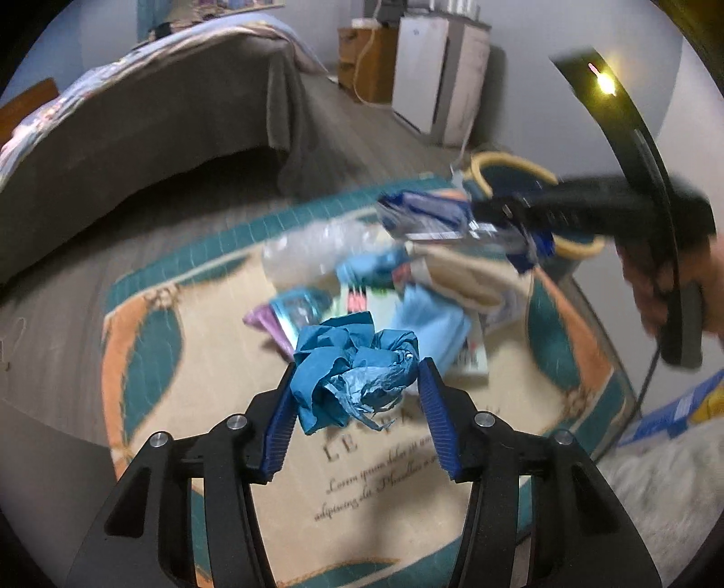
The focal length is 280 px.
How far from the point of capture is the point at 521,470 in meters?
0.057

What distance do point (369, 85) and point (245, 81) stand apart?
1.076 metres

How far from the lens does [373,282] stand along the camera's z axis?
0.228 m

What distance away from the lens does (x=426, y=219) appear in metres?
0.213

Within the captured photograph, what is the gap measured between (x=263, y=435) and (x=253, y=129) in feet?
2.407

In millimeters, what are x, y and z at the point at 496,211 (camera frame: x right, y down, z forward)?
(95, -62, 174)

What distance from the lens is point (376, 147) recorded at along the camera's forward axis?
0.945 metres

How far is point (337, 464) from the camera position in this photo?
0.176 metres

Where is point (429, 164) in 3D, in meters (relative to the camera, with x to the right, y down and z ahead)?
(0.238, -0.479, 0.894)

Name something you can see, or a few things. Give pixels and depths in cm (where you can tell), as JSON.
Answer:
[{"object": "crumpled blue paper ball", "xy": [353, 367], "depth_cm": 9.9}, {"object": "clear plastic bag", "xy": [312, 253]}]

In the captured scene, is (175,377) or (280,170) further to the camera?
(280,170)

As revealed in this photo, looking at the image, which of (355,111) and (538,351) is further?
(355,111)

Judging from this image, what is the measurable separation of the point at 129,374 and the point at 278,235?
220 mm

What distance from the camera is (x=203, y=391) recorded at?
0.651 ft

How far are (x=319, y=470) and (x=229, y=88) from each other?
75.8 centimetres

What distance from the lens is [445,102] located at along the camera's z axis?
84.7cm

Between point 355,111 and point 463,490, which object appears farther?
point 355,111

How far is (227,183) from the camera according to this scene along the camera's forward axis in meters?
0.761
